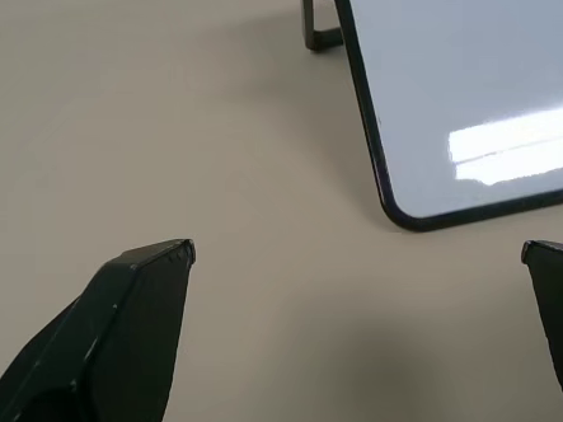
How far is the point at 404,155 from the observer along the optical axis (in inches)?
6.59

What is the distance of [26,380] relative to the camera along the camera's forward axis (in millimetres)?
61

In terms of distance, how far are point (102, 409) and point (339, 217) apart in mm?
130

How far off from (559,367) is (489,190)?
8.5 centimetres

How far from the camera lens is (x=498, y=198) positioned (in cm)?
15.9

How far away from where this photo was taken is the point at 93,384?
0.062 meters

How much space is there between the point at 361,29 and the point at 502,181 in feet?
0.237

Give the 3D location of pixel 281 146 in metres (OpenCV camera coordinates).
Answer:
(0.000, -0.026, 0.208)

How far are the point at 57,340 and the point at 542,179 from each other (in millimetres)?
150

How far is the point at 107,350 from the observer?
6.5cm

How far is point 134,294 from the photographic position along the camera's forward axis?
2.88 inches

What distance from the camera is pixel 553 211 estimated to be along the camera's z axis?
16.7 centimetres

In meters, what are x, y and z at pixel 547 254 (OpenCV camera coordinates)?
(0.051, 0.009, 0.093)

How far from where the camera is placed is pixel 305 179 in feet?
0.642

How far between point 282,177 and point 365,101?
4.5 cm

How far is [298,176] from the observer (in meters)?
0.197

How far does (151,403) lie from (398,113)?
12.7 centimetres

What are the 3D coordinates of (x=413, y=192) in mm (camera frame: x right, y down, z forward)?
(44, -6, 164)
